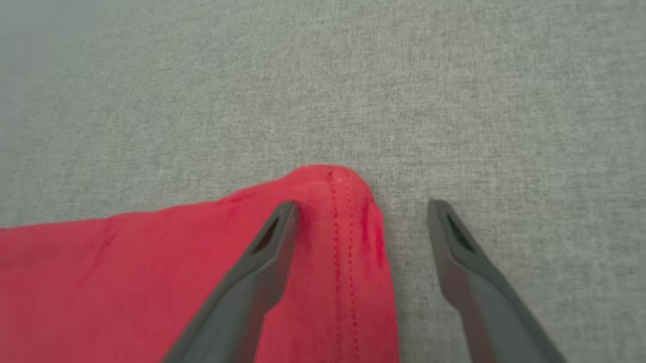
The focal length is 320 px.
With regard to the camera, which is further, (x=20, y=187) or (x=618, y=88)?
(x=20, y=187)

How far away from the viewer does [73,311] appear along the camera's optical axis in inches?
5.40

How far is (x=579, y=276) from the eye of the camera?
0.287ft

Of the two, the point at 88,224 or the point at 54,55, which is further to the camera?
the point at 54,55

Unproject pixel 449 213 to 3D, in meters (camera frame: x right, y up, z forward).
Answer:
(0.038, -0.010, 0.096)

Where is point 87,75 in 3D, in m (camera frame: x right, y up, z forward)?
(-0.149, 0.067, 0.213)

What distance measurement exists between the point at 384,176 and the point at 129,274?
10.8 centimetres

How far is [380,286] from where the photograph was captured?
10.0cm

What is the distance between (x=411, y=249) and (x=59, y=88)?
243 millimetres

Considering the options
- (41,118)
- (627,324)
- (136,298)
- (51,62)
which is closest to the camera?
(627,324)

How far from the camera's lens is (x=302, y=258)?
109 mm

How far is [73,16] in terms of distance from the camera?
26.5 centimetres

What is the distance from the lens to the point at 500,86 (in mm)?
117

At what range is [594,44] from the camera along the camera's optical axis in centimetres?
11.1

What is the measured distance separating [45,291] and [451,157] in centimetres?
17.9

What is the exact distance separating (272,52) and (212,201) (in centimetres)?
8.0

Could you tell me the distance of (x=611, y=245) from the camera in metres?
0.087

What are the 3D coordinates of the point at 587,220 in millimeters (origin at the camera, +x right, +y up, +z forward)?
(81, -12, 92)

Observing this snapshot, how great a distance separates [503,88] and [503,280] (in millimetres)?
78

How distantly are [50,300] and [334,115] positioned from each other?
145 millimetres

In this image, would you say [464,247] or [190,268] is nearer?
[464,247]

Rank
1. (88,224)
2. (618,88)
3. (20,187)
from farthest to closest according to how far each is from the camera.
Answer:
(20,187), (88,224), (618,88)

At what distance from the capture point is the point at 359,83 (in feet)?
0.452
